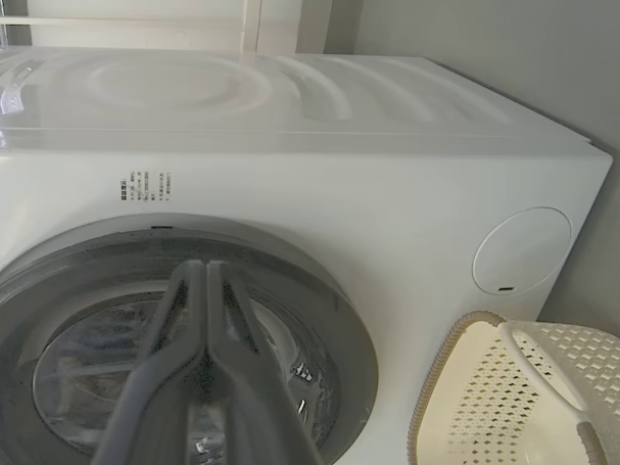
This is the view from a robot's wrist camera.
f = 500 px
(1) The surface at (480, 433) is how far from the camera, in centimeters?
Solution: approx. 67.9 centimeters
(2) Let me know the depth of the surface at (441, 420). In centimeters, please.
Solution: approx. 66.6 centimeters
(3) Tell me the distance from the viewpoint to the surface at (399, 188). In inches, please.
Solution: approx. 19.1 inches
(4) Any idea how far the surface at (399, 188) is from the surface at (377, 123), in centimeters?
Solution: approx. 8.0 centimeters
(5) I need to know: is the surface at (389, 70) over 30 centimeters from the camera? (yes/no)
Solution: yes
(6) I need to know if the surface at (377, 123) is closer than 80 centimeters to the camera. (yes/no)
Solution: yes
